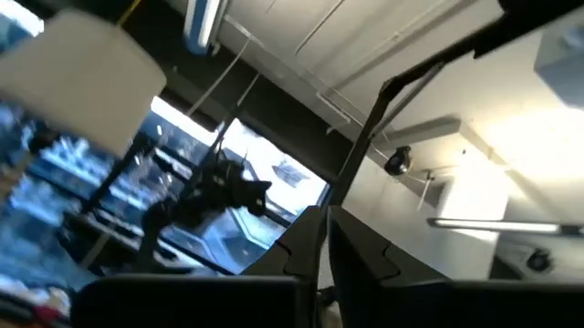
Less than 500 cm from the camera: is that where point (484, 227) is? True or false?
true
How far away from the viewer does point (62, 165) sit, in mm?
2883 mm
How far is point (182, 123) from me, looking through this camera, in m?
3.213 m
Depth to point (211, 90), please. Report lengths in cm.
332.1 cm
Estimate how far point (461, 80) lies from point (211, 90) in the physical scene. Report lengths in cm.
247.4 cm
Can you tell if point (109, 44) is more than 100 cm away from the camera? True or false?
false
